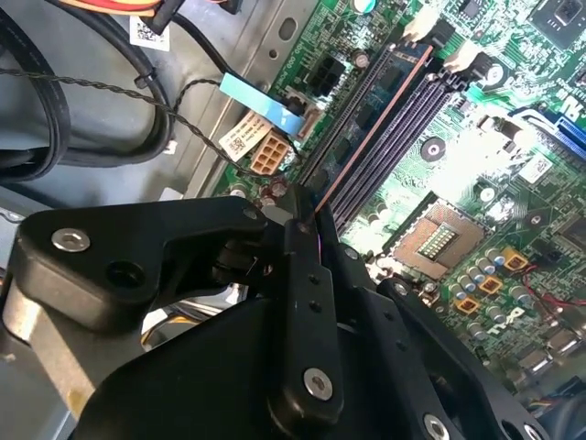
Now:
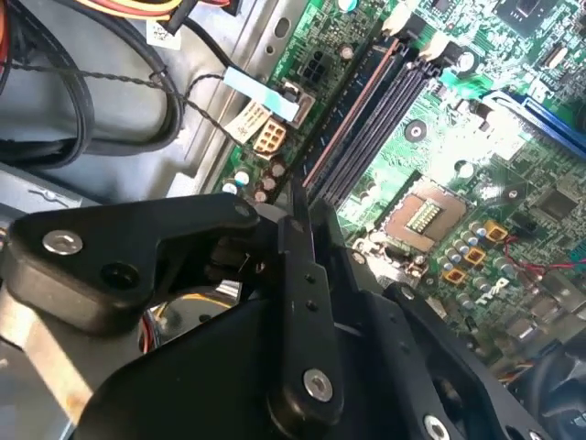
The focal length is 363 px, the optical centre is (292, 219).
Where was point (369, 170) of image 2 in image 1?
[380, 190]
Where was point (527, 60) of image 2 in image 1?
[562, 75]
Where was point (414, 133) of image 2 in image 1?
[431, 151]
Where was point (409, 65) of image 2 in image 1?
[431, 76]
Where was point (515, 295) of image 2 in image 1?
[531, 325]
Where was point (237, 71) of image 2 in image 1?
[235, 78]
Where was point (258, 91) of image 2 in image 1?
[259, 100]
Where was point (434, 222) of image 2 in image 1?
[448, 248]
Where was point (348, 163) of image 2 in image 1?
[357, 183]
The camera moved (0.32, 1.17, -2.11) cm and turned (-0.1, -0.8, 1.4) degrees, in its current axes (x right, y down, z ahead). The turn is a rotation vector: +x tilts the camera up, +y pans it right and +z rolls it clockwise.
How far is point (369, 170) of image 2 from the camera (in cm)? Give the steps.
Match in image 1: (380, 190)
Lens distortion: small
Corrected for the turn = (380, 190) rotated by (0.1, 0.8, -1.4) degrees = (385, 187)
Shift in y = 187 - 170 = 17 px
Pixels from centre = 187 - 219 = -32 px
Depth = (focal length * move down - pixels from centre * move ahead) / shift = (363 * 1.17 - (-32) * (-2.11)) / 17 = (424.71 - 67.52) / 17 = 357.19 / 17 = 21.0 cm
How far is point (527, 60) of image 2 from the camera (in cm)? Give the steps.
Match in image 1: (562, 75)
Lens distortion: small
Corrected for the turn = (562, 75) rotated by (0.1, 0.8, -1.4) degrees = (566, 66)
Shift in x = 566 - 527 = 39 px
Pixels from centre = 566 - 292 = 274 px
Depth = (focal length * move right - pixels from centre * move ahead) / shift = (363 * 0.32 - 274 * (-2.11)) / 39 = (116.16 - (-578.14)) / 39 = 694.3 / 39 = 17.8 cm
